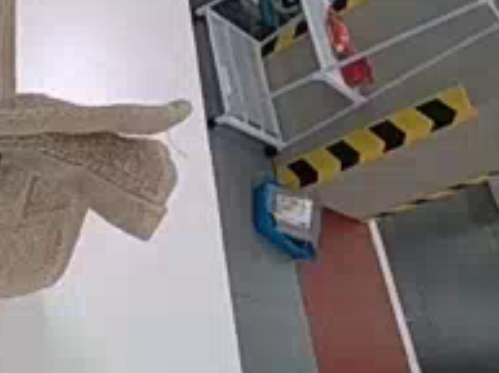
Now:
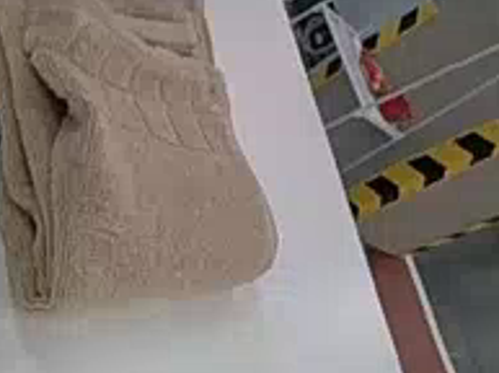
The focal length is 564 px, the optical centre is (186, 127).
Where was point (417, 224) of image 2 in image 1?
[377, 189]
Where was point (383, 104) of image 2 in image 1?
[345, 67]
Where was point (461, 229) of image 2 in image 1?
[424, 195]
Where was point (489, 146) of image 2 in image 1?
[451, 113]
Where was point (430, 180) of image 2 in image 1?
[390, 146]
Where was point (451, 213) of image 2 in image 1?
[411, 180]
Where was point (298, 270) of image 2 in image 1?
[107, 254]
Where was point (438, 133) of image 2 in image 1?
[400, 98]
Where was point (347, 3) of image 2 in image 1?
out of view
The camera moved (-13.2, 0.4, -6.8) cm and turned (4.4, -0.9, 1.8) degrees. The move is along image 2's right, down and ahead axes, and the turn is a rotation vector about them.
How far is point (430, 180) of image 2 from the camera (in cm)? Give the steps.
Match in image 1: (390, 146)
Lens distortion: small
Corrected for the turn = (390, 146) rotated by (-4.4, 0.9, -1.8) degrees = (402, 183)
Shift in x = 402 - 430 = -28 px
Pixels from centre = 402 - 186 = 216 px
Depth = (focal length × move right - pixels from centre × move ahead) / shift = (564 × (-13.2) - 216 × (-6.8)) / (-28) = (-7444.8 - (-1468.8)) / (-28) = -5976 / (-28) = 213.4 cm
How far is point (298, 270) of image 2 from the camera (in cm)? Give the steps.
Match in image 1: (107, 254)
Lens distortion: small
Corrected for the turn = (107, 254) rotated by (-4.4, 0.9, -1.8) degrees = (119, 302)
Shift in x = 119 - 298 = -179 px
Pixels from centre = 119 - 186 = -67 px
Depth = (focal length × move right - pixels from centre × move ahead) / shift = (564 × (-13.2) - (-67) × (-6.8)) / (-179) = (-7444.8 - 455.6) / (-179) = -7900.4 / (-179) = 44.1 cm
